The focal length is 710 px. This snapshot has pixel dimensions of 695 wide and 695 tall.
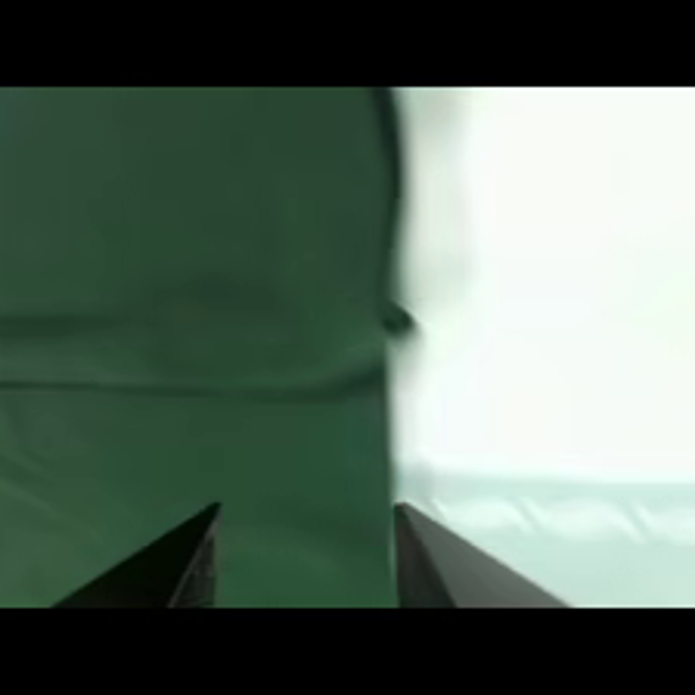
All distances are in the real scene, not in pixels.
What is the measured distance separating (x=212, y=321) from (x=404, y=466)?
0.307 feet

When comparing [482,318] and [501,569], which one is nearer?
[501,569]

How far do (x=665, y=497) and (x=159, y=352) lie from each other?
0.191 m

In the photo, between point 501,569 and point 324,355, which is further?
point 324,355

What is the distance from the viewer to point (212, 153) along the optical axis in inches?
9.46

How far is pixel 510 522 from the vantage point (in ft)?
0.885

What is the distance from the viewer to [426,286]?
240mm

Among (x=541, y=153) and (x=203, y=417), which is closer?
(x=541, y=153)

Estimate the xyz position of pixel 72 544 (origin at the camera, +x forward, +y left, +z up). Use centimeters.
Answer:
(34.3, 11.0, -7.6)

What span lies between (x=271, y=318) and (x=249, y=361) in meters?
0.021

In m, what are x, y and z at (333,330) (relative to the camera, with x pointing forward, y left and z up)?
(0.256, -0.011, 0.020)

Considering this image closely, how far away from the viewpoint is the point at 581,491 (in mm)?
251

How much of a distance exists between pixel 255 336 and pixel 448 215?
0.083 metres

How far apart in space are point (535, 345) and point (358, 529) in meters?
0.106

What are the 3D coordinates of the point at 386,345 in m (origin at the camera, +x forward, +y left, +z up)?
(0.257, -0.031, 0.015)

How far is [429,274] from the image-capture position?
0.237 meters

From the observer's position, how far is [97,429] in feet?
1.020

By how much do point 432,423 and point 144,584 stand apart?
150mm

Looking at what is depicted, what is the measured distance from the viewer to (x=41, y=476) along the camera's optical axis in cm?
33.2

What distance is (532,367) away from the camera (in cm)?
23.7

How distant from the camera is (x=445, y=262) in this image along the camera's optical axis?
0.232 m
